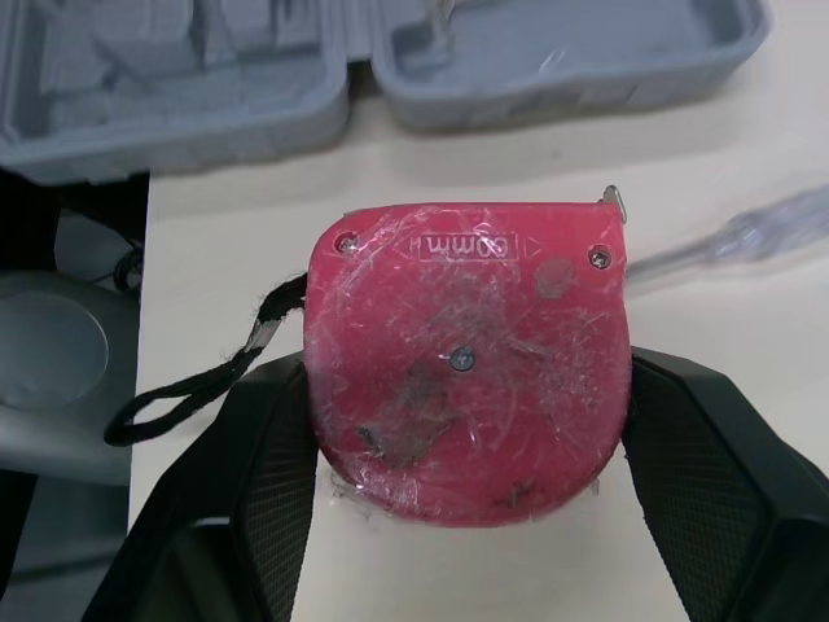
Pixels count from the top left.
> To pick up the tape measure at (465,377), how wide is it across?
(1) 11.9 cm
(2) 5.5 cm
(2) 5.5 cm
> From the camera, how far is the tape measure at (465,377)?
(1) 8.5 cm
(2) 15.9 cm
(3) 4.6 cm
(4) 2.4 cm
(1) 8.5 cm
